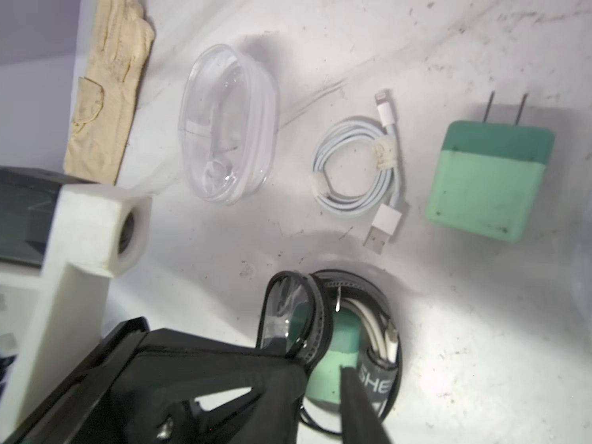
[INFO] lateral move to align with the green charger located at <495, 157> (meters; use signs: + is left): -0.078
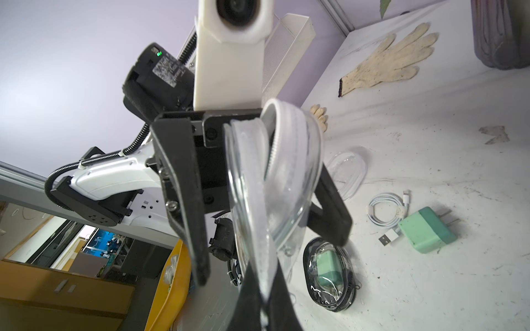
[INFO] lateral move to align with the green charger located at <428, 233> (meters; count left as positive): -0.214
